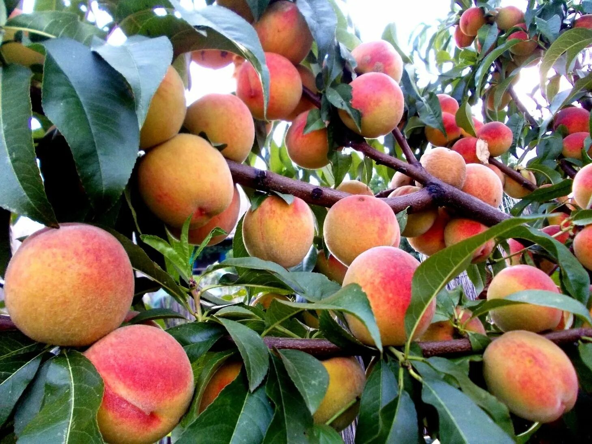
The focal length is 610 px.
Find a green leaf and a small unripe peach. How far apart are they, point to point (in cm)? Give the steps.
Green leaf: pixel (91, 118), depth ≈ 34.7 cm
Small unripe peach: pixel (530, 376), depth ≈ 38.5 cm
Gap in the image plane ≈ 30.8 cm
Depth gap = 38.5 − 34.7 = 3.8 cm
Straight-line distance = √(gap in the image plane² + depth gap²) = √(30.8² + 3.8²) = 31.0 cm
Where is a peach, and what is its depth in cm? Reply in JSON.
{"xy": [69, 285], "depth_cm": 33.8}
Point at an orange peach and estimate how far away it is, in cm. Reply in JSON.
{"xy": [386, 293], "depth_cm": 38.7}
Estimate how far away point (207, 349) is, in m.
0.390
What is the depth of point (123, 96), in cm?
36.4
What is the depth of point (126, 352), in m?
0.348
